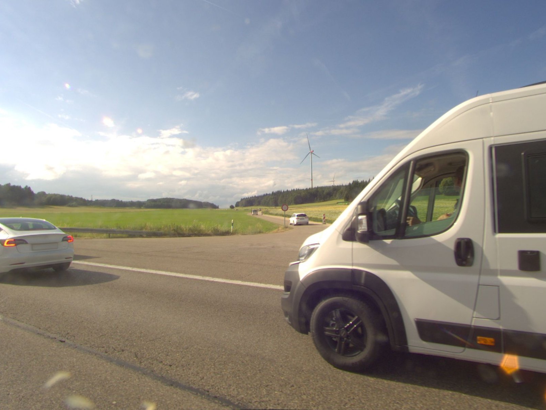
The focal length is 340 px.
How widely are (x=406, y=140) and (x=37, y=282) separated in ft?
27.1

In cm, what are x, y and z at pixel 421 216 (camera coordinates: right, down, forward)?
(126, 10, 286)

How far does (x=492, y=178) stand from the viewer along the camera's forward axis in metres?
2.61

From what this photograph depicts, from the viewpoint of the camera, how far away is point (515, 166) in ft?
8.35

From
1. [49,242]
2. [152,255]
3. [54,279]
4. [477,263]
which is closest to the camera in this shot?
[477,263]

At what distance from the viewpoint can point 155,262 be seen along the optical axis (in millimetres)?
10489

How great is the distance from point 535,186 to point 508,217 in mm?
272

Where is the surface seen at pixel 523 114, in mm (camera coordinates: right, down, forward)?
(1929, -667, 2611)

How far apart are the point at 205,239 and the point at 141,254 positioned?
7.86 metres

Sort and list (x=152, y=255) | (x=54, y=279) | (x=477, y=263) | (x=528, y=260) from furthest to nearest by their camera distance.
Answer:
1. (x=152, y=255)
2. (x=54, y=279)
3. (x=477, y=263)
4. (x=528, y=260)

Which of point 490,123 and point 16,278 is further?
point 16,278

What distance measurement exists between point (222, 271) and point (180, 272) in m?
1.10

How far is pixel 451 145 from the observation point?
2.82 metres

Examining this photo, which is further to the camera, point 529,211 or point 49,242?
point 49,242

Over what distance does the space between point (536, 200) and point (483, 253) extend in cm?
52

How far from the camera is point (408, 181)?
2.90 metres

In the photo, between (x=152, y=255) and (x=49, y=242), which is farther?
(x=152, y=255)

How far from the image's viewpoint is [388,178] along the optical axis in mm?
3091

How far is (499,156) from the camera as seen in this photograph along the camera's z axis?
2.59m

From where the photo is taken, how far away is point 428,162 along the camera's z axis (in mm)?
2969

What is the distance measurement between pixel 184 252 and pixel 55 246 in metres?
5.55

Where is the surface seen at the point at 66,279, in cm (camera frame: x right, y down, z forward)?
(-481, 167, 770)

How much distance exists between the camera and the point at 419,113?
9.55ft
